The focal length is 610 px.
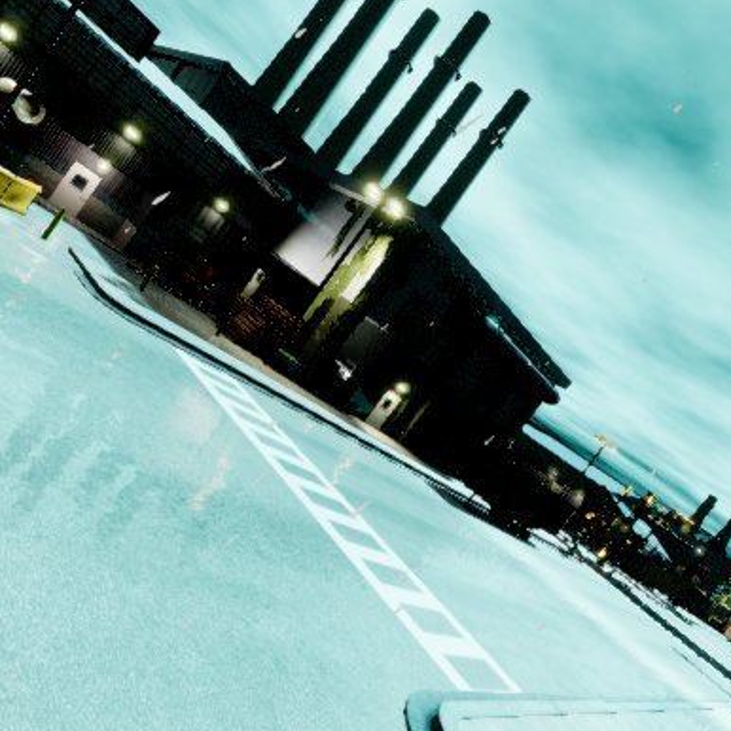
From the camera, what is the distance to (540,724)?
34.5ft

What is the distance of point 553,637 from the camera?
61.9 ft

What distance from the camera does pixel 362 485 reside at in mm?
20366

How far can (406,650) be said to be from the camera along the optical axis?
10.3 metres

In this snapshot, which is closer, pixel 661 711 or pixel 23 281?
pixel 23 281

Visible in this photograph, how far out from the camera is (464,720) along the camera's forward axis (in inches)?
341

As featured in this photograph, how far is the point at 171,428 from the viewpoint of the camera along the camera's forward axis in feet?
41.4

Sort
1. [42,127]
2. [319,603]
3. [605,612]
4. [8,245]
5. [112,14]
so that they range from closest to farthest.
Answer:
1. [319,603]
2. [8,245]
3. [42,127]
4. [112,14]
5. [605,612]

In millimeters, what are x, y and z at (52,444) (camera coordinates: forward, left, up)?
(8609, 4485, -1145)

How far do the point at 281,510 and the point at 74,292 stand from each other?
10.1 m

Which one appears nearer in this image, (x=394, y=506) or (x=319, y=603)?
(x=319, y=603)

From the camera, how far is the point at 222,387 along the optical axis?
19.7 metres

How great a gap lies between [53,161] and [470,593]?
2836cm

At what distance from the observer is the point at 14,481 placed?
7.14m

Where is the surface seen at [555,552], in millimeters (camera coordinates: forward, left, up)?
(45950, -14563, -14406)

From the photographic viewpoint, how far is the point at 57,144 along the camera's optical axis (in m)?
30.4

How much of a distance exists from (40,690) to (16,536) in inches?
78.9

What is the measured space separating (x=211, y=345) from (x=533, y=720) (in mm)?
17615

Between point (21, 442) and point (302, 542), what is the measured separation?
5.49m

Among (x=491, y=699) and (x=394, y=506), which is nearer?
(x=491, y=699)

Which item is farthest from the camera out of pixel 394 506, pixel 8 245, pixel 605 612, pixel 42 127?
pixel 605 612

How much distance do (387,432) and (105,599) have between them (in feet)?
103

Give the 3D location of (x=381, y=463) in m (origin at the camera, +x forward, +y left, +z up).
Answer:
(27.80, -0.73, -4.57)
